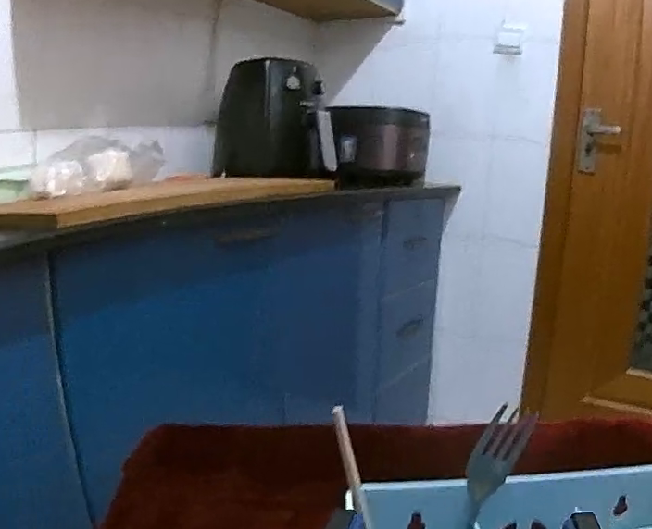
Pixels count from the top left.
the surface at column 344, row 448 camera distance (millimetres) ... 264
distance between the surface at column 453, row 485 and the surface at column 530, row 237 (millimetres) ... 1375
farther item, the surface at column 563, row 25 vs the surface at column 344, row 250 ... surface at column 563, row 25
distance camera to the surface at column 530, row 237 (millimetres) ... 1533
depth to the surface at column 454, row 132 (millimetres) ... 1611
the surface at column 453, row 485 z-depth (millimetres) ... 269
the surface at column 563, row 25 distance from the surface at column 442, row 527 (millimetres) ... 1505
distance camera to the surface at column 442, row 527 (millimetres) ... 269
